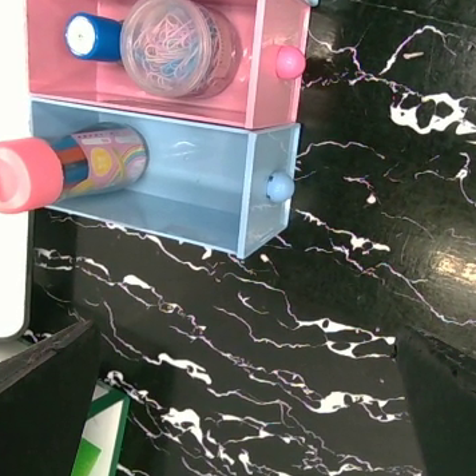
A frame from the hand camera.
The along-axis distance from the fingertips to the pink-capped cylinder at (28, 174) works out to 0.146 m.
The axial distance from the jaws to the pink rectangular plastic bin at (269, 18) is 0.195 m.
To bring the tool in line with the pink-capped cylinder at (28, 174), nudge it left.
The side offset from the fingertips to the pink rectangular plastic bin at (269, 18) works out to 0.008 m right.
